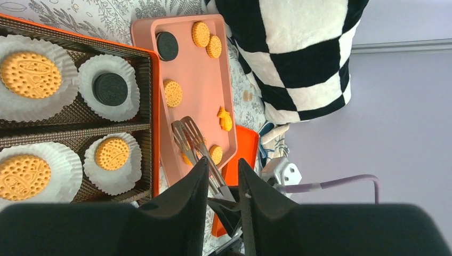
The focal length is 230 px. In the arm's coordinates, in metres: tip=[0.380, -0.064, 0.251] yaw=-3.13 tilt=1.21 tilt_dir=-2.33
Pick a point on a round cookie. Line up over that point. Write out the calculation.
Round cookie: at (30, 74)
Spot straight below the gripper: (65, 135)
Error right in the picture ≈ -0.013 m
Error up in the picture ≈ 0.063 m
Picture right, in the arm's axes = (cos(yaw), sin(yaw)) = (cos(-3.13), sin(-3.13)) = (-1.000, -0.012)
Picture up, in the arm's axes = (-sin(yaw), cos(yaw)) = (0.012, -1.000)
Move = error right × picture right + error up × picture up = -0.013 × (-1.000, -0.012) + 0.063 × (0.012, -1.000) = (0.014, -0.063) m
Target = tip + move = (0.380, -0.064) + (0.014, -0.063) = (0.394, -0.127) m
Distance to move = √(0.014² + (-0.063)²) = 0.065 m
Lined up already (within 0.02 m)? 0.065 ≥ 0.02, so no
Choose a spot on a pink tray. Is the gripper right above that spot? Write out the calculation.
Pink tray: at (200, 72)
Spot straight below the gripper: (65, 135)
Error right in the picture ≈ 0.278 m
Error up in the picture ≈ 0.093 m
Picture right, in the arm's axes = (cos(yaw), sin(yaw)) = (cos(-3.13), sin(-3.13)) = (-1.000, -0.012)
Picture up, in the arm's axes = (-sin(yaw), cos(yaw)) = (0.012, -1.000)
Move = error right × picture right + error up × picture up = 0.278 × (-1.000, -0.012) + 0.093 × (0.012, -1.000) = (-0.277, -0.096) m
Target = tip + move = (0.380, -0.064) + (-0.277, -0.096) = (0.103, -0.160) m
Distance to move = √((-0.277)² + (-0.096)²) = 0.293 m
Lined up (within 0.02 m)? 0.293 ≥ 0.02, so no
